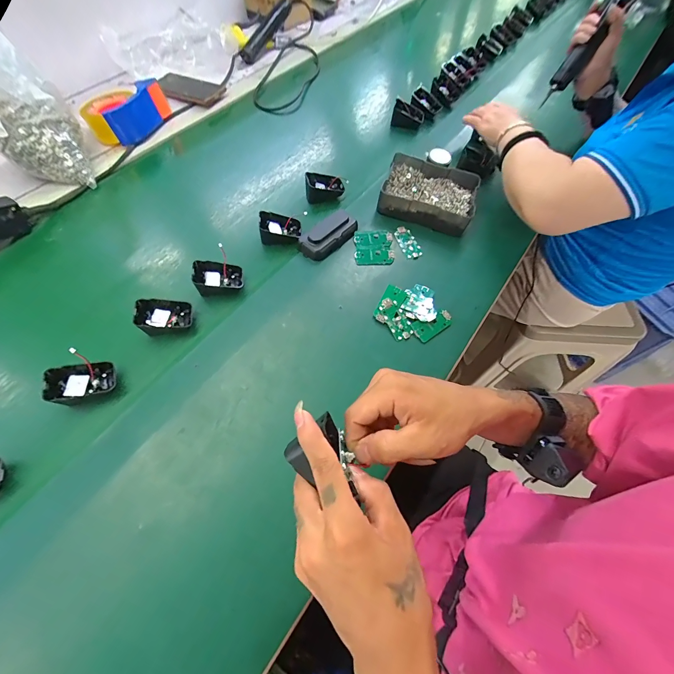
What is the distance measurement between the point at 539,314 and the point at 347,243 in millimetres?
506

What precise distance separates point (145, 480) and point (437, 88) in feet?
3.175

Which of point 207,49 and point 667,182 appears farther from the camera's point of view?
point 207,49

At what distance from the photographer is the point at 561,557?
0.843 feet

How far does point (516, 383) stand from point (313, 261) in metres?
1.068

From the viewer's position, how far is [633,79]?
0.715 metres

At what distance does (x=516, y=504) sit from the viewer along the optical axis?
40.6 centimetres

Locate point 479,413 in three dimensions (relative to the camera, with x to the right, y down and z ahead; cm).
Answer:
(11.2, 6.0, 25.6)

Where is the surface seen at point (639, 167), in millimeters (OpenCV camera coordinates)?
(401, -225, 432)

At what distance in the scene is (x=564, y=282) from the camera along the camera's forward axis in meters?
0.682

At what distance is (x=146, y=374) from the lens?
433mm

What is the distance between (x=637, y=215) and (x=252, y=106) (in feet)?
2.527

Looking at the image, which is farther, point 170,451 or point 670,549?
point 170,451

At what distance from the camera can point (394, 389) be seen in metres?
0.245

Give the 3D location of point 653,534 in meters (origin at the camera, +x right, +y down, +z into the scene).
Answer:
(0.200, 0.125, 0.206)

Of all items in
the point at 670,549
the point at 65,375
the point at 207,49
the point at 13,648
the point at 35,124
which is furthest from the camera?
the point at 207,49

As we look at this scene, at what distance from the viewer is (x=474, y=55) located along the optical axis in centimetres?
84.8

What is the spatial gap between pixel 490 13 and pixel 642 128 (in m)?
1.400

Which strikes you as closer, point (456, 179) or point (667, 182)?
point (667, 182)

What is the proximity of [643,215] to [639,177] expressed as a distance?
60 mm

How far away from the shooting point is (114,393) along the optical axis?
0.425 metres

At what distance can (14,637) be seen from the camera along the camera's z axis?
0.299 meters

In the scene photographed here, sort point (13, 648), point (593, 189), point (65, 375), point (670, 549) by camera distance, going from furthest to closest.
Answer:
point (593, 189) → point (65, 375) → point (13, 648) → point (670, 549)
